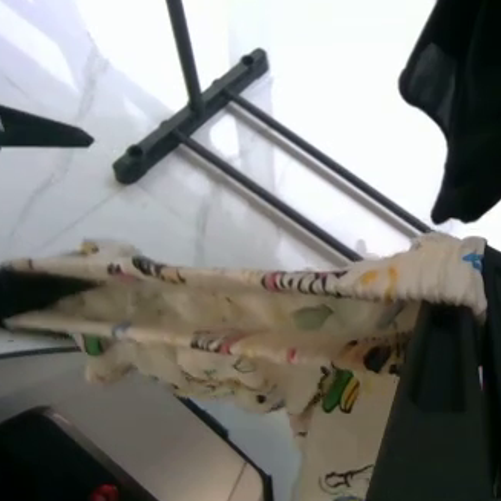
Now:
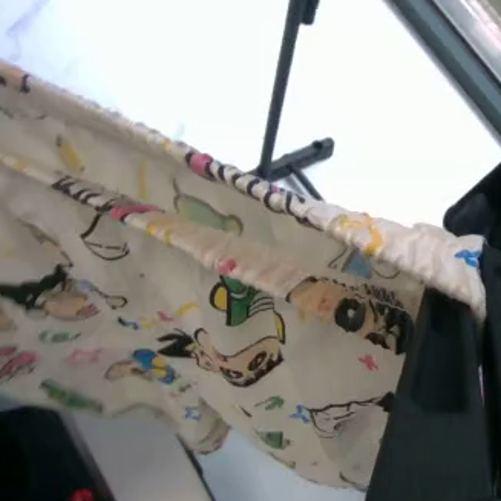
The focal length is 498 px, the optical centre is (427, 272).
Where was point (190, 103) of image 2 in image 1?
[83, 46]
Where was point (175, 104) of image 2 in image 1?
[65, 52]
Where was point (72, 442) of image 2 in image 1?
[73, 441]
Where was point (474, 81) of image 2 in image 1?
out of view
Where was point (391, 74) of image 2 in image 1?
out of view
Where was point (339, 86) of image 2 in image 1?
out of view
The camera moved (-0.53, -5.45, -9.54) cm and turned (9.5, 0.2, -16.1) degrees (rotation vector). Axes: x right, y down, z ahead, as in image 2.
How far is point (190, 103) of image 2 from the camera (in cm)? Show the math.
Match in image 1: (83, 46)
Lens distortion: too large to triangulate
Estimated depth ~ 102.1 cm
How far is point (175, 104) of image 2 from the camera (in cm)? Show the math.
Match in image 1: (65, 52)
Lens distortion: too large to triangulate
Estimated depth ~ 100.1 cm
